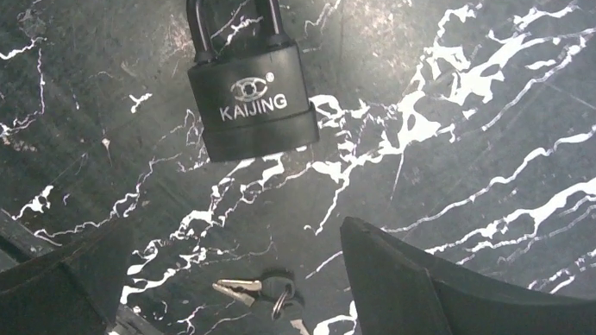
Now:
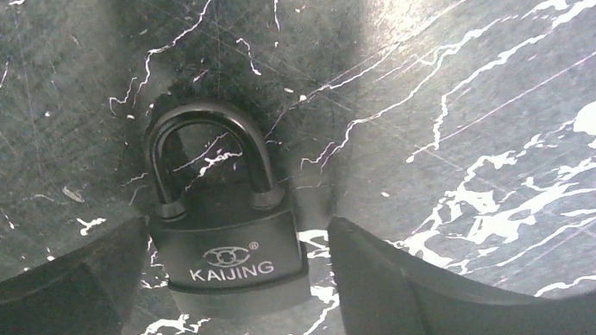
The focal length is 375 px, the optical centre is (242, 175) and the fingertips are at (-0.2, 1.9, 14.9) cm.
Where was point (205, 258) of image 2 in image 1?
[232, 93]
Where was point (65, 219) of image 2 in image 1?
[120, 96]
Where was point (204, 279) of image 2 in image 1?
[231, 117]
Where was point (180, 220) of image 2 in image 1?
[213, 64]
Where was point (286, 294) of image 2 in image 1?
[297, 129]
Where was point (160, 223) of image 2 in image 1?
[198, 66]
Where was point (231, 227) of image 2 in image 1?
[251, 58]
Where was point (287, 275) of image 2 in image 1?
[297, 113]
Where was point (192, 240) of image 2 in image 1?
[222, 74]
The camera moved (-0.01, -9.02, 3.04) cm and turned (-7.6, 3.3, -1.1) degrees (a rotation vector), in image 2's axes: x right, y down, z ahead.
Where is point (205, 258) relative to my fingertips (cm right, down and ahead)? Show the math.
Same point in image 1: (232, 93)
Lens distortion: small
Without the rotation = (232, 93) rotated by (7.6, -3.3, 1.1) degrees = (212, 38)
Disparity in y = 38 − 258 = -220 px
Pixels from centre = 38 − 175 = -137 px
Depth = (focal length × move down − pixels from centre × move ahead) ÷ disparity = (375 × (-9.02) − (-137) × 3.04) ÷ (-220) = (-3382.5 − (-416.48)) ÷ (-220) = -2966.02 ÷ (-220) = 13.5 cm
Right of the camera = (x − centre x) × depth ÷ focal length = (205 − 242) × 13.5 ÷ 375 = -1.3 cm
Down from the camera = (y − centre y) × depth ÷ focal length = (258 − 175) × 13.5 ÷ 375 = 3.0 cm
From the fingertips = (right, down, depth) − fingertips = (-1.3, 3.0, 13.5) − (-0.2, 1.9, 14.9) = (-1.1, 1.1, -1.4) cm
Between the fingers? yes
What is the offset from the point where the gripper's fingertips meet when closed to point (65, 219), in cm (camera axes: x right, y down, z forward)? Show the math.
Same point in image 1: (120, 96)
Lens distortion: small
Without the rotation = (120, 96) rotated by (7.6, -3.3, 1.1) degrees = (92, 37)
Disparity in y = 37 − 219 = -182 px
Pixels from centre = 37 − 175 = -138 px
Depth = (focal length × move down − pixels from centre × move ahead) ÷ disparity = (375 × (-9.02) − (-138) × 3.04) ÷ (-182) = (-3382.5 − (-419.52)) ÷ (-182) = -2962.98 ÷ (-182) = 16.3 cm
Right of the camera = (x − centre x) × depth ÷ focal length = (65 − 242) × 16.3 ÷ 375 = -7.7 cm
Down from the camera = (y − centre y) × depth ÷ focal length = (219 − 175) × 16.3 ÷ 375 = 1.9 cm
From the fingertips = (right, down, depth) − fingertips = (-7.7, 1.9, 16.3) − (-0.2, 1.9, 14.9) = (-7.5, 0.0, 1.4) cm
Between the fingers? no
